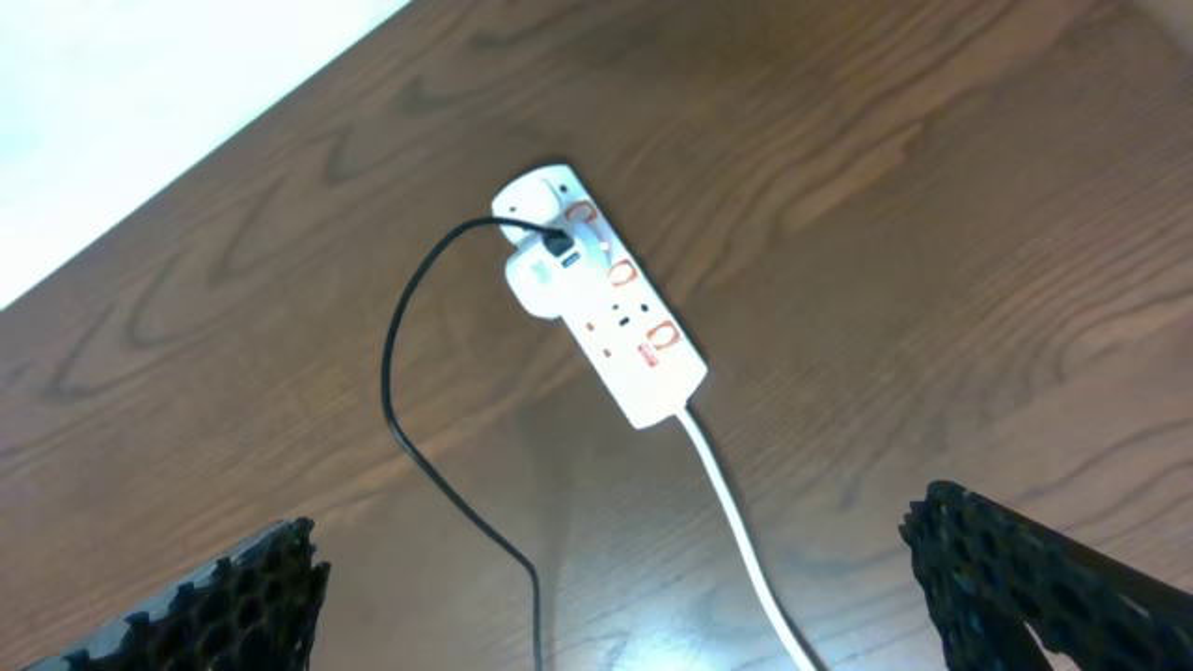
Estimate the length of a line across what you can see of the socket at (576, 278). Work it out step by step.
True span ≈ 20.6 cm
Endpoints: (509, 183), (672, 412)
Span in the image = √((672 − 509)² + (412 − 183)²) = 281 px
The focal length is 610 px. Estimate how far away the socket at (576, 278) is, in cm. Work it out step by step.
Depth = focal length × true span ÷ span in the image = 610 × 20.6 ÷ 281 = 44.7 cm
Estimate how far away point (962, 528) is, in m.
0.081
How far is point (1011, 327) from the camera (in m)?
0.403
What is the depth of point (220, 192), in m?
0.536
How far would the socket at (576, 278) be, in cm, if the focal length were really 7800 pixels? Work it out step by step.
Depth = focal length × true span ÷ span in the image = 7800 × 20.6 ÷ 281 = 571.8 cm
